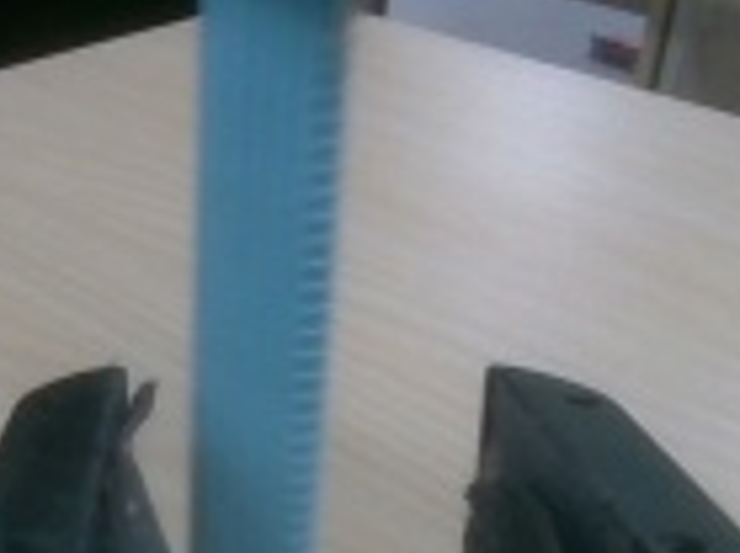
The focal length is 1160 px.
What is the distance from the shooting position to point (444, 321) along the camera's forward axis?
1.144ft

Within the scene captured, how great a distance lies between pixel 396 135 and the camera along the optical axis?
1.546ft

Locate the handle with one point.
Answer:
[263,353]

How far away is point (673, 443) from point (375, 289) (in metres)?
0.102

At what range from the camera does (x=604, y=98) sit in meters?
0.523

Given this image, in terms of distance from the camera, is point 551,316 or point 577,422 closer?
point 577,422

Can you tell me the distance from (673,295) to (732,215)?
6.8 cm

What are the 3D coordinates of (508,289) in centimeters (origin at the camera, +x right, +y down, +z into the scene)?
(4.1, 0.5, 36.9)

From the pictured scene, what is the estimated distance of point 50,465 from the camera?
0.266ft

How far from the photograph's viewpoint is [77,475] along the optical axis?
0.259 ft

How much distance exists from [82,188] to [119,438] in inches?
13.27

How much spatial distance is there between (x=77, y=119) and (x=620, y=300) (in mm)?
231

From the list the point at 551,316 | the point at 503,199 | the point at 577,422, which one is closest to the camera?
the point at 577,422

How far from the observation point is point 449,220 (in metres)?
0.408

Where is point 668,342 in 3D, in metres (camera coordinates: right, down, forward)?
(0.084, 0.020, 0.348)

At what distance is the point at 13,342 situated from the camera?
1.053ft

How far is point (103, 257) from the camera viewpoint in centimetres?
36.9

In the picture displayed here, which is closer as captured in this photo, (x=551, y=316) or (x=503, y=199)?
(x=551, y=316)
